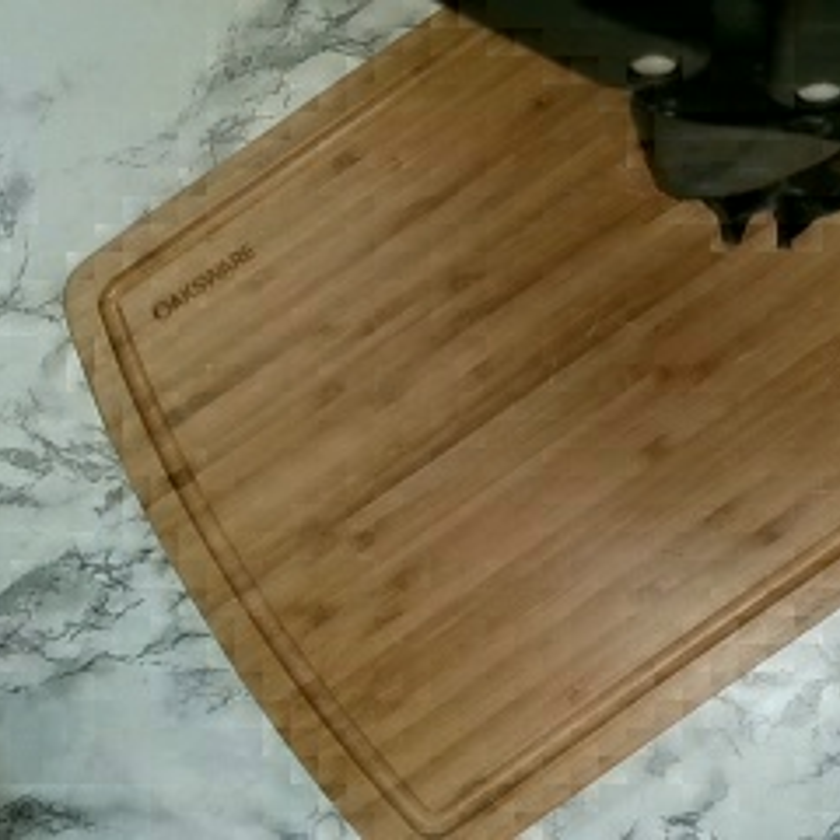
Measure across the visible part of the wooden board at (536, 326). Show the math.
Physical size ≈ 29.2 cm
Endpoints: (357, 70), (765, 651)
Size in pixels = √((765 - 357)² + (651 - 70)²) = 710 px
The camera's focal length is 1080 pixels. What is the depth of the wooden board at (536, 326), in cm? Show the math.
Depth = focal length · physical size / size in pixels = 1080 · 29.2 / 710 = 44.4 cm
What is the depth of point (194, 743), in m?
0.428
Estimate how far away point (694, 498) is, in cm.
41.7
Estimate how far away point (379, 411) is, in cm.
43.5
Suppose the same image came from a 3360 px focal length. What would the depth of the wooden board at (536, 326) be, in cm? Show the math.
Depth = focal length · physical size / size in pixels = 3360 · 29.2 / 710 = 138.2 cm
